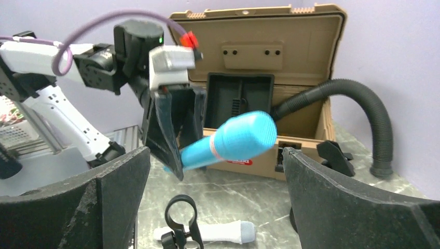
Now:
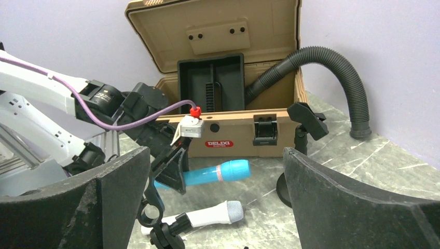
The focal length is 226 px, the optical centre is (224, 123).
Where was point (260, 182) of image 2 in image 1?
[274, 206]
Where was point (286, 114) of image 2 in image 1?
[311, 146]
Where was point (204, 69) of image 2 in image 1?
[233, 83]
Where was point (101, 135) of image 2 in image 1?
[122, 131]
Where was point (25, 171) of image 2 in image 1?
[48, 155]
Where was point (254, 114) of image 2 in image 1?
[279, 140]
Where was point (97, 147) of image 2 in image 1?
[120, 146]
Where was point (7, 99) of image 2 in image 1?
[47, 93]
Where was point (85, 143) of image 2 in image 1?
[110, 142]
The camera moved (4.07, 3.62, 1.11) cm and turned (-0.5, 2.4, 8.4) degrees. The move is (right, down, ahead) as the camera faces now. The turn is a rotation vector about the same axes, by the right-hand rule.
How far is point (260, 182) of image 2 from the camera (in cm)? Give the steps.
Same point in image 1: (274, 206)
Lens distortion: small
Without the rotation = (274, 206) rotated by (0.5, -2.4, -8.4) degrees = (275, 196)
Parallax in x = 275 - 260 = 15 px
Pixels from centre = 275 - 224 = 51 px
Depth = (focal length * move right - pixels from centre * move ahead) / parallax = (226 * 4.07 - 51 * 1.11) / 15 = (919.82 - 56.61) / 15 = 863.21 / 15 = 57.5 cm
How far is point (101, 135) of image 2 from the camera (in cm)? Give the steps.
Same point in image 1: (122, 131)
Lens distortion: small
Without the rotation = (122, 131) rotated by (0.5, -2.4, -8.4) degrees = (113, 145)
Parallax in x = 113 - 101 = 12 px
Pixels from centre = 113 - 224 = -111 px
Depth = (focal length * move right - pixels from centre * move ahead) / parallax = (226 * 4.07 - (-111) * 1.11) / 12 = (919.82 - (-123.21)) / 12 = 1043.03 / 12 = 86.9 cm
